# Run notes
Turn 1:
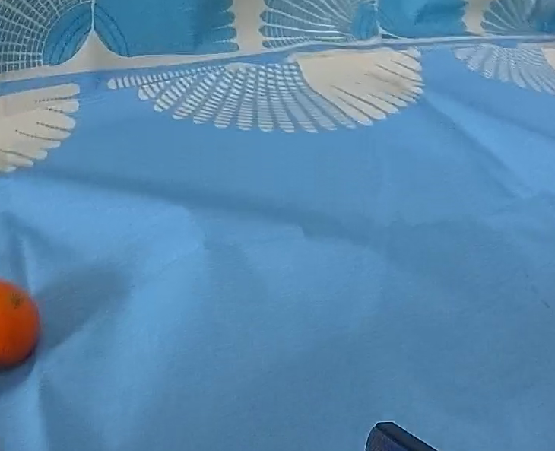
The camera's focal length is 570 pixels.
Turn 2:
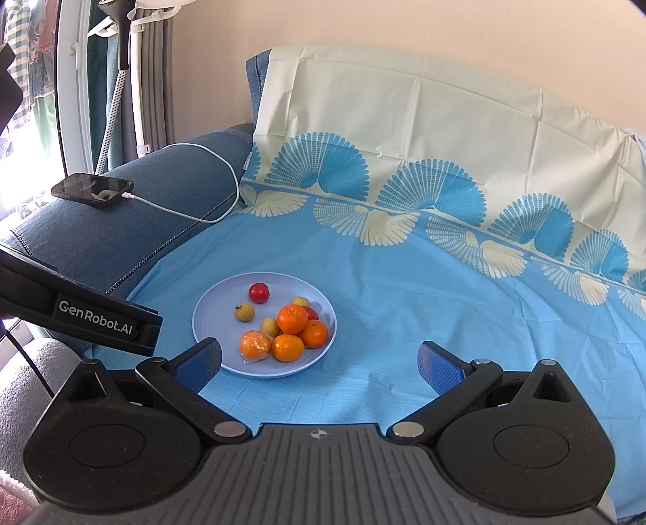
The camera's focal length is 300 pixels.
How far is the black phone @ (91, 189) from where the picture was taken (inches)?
14.4 in
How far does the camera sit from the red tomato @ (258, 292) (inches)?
17.4 in
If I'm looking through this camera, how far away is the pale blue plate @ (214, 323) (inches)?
15.7 in
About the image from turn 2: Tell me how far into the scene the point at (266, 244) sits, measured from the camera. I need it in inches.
23.0 in
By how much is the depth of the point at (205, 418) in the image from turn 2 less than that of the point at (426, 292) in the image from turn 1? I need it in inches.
7.7 in
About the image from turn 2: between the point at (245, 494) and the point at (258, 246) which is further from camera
The point at (258, 246)
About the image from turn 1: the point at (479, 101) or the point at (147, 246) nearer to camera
The point at (147, 246)
